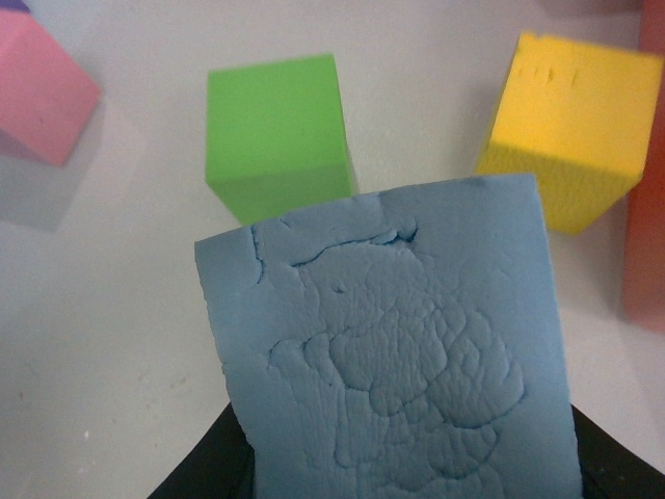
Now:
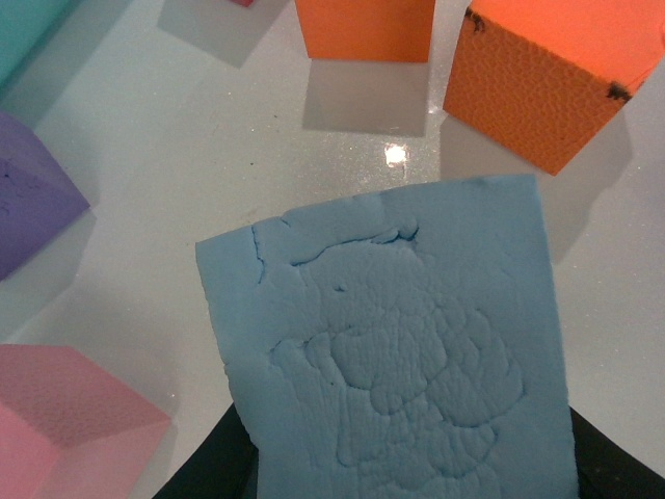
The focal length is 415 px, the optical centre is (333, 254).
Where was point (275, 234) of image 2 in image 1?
moved
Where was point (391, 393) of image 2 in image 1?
moved
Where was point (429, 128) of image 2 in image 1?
out of view
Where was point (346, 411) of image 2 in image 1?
moved
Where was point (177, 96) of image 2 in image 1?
out of view
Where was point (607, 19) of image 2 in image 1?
out of view
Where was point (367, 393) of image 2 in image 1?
moved
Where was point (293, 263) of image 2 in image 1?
moved
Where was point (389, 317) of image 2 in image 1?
moved
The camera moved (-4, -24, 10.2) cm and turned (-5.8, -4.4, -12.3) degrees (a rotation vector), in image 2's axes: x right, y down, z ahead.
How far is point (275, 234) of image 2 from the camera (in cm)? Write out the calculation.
Same point in image 1: it moved, so can't triangulate
Estimated depth ≈ 7.5 cm
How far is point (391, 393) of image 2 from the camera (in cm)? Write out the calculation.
Same point in image 1: it moved, so can't triangulate
Estimated depth ≈ 6.7 cm
